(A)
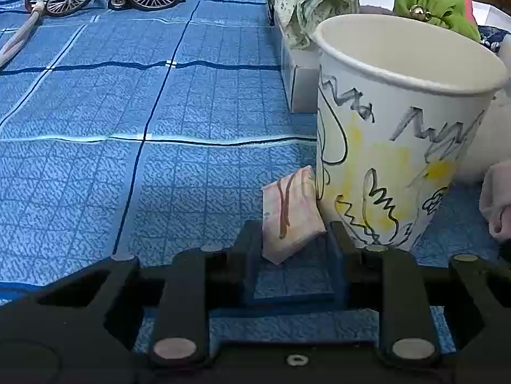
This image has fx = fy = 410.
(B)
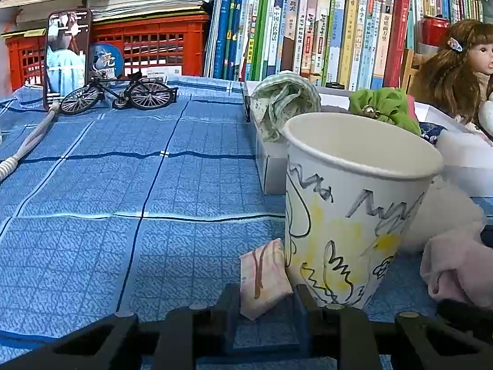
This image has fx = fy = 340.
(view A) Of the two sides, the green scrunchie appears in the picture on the right.
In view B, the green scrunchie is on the right.
